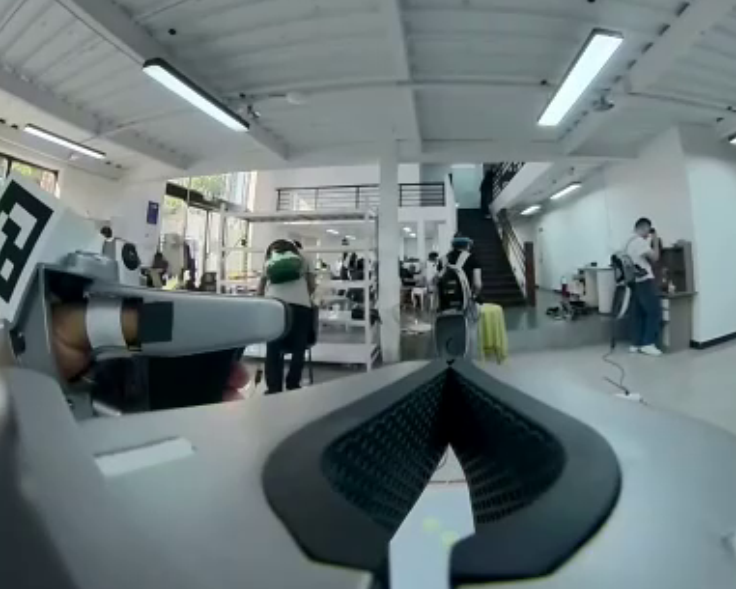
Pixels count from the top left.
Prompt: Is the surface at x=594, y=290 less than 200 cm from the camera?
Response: No.

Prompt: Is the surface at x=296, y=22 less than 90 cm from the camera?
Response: No.

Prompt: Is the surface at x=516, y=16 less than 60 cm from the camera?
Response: No.

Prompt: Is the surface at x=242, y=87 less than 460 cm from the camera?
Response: Yes.

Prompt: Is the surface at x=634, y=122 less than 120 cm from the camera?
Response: No.

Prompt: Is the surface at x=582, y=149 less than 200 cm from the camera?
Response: No.

